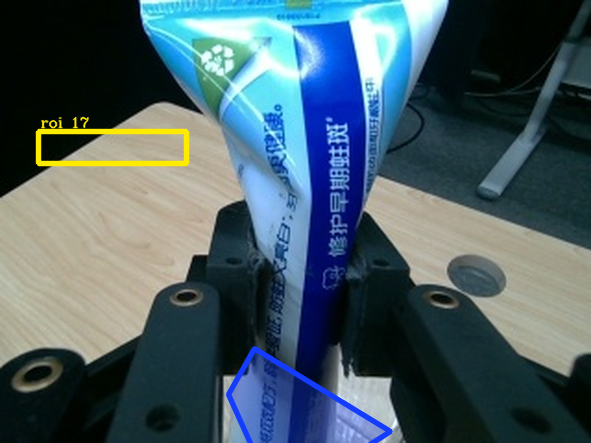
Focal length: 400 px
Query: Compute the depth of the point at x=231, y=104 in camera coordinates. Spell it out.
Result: Seven centimetres
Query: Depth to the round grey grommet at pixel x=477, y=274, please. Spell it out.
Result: Forty centimetres
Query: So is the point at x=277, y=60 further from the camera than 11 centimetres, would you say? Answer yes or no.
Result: No
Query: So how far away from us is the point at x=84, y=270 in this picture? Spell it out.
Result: Forty-one centimetres
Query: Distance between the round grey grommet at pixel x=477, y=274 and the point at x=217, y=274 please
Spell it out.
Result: Thirty-seven centimetres
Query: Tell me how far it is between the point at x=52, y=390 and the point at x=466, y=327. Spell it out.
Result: Six centimetres
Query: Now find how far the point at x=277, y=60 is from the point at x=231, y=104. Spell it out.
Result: One centimetre
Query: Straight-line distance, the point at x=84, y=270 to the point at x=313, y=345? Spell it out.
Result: Forty centimetres
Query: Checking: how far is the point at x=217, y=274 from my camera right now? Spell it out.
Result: Eight centimetres
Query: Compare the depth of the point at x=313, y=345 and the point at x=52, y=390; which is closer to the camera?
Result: The point at x=52, y=390
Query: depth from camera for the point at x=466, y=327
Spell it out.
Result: Seven centimetres
